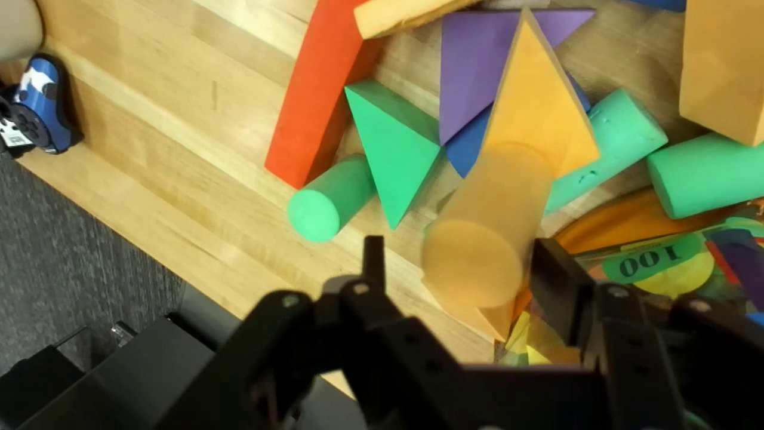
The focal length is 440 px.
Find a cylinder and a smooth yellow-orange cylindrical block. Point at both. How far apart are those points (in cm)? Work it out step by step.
Cylinder: at (324, 205), depth ≈ 27.9 cm
Smooth yellow-orange cylindrical block: at (478, 240), depth ≈ 15.7 cm
Gap across the image ≈ 7.3 cm
Depth gap = 27.9 − 15.7 = 12.2 cm
Straight-line distance = √(gap across the image² + depth gap²) = √(7.3² + 12.2²) = 14.2 cm
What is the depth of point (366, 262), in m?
0.140
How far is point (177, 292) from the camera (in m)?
2.435
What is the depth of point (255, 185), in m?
0.399
